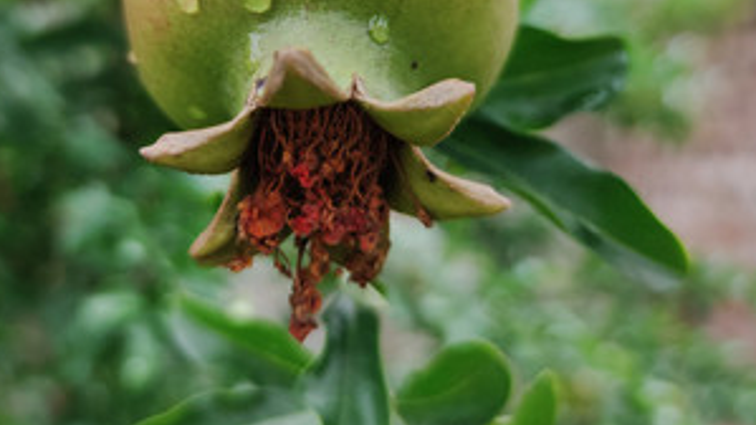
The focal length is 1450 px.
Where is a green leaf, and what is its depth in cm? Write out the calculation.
Pixel: (572, 198)
Endpoints: (461, 127), (686, 269)
Size in pixels = √((686 − 461)² + (269 − 127)²) = 266 px
Physical size ≈ 3.9 cm
Distance = focal length × physical size ÷ size in pixels = 1450 × 3.9 ÷ 266 = 21.3 cm
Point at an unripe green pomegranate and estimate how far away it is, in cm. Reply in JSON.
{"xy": [322, 26], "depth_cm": 18.3}
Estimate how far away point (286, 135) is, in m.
0.187
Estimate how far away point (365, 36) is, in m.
0.183
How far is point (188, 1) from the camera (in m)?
0.186
